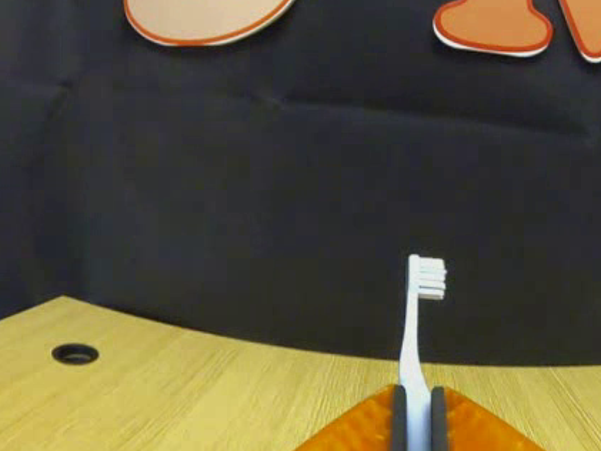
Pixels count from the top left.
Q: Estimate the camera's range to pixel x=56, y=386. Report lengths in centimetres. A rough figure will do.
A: 42 cm
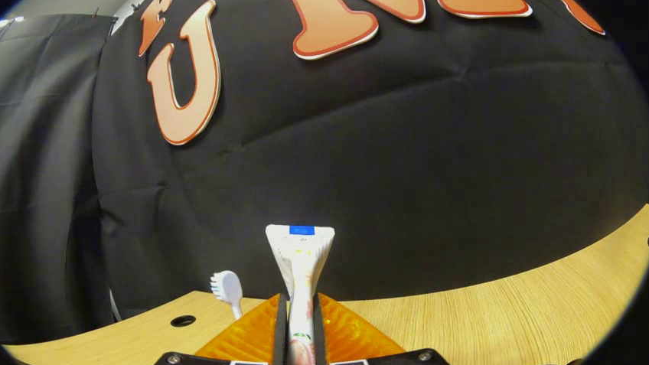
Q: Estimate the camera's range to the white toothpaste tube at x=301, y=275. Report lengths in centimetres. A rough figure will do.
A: 14 cm
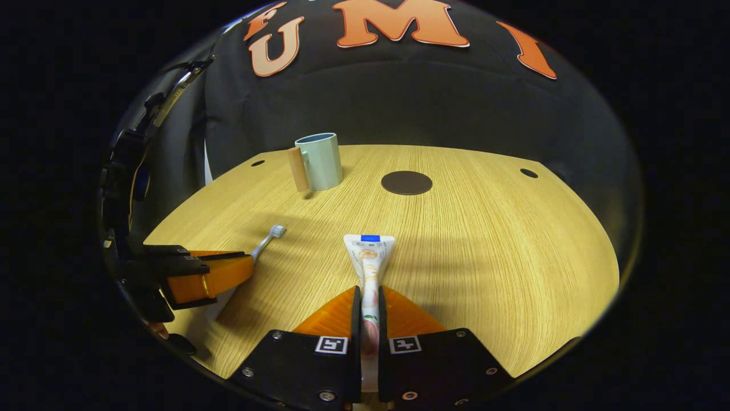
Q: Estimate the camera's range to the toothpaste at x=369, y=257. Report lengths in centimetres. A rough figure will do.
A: 15 cm
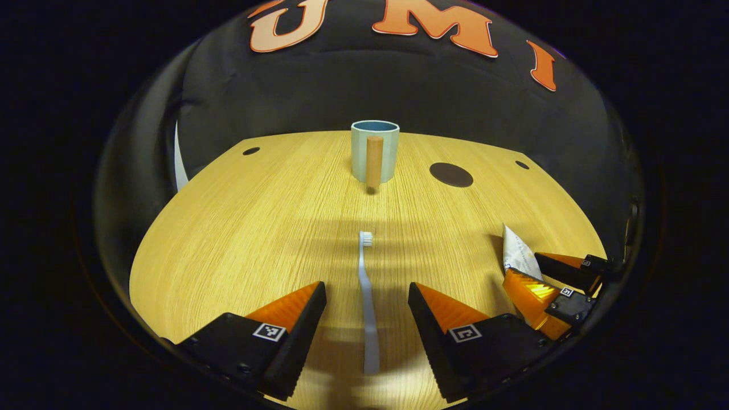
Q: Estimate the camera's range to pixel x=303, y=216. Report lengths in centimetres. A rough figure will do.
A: 24 cm
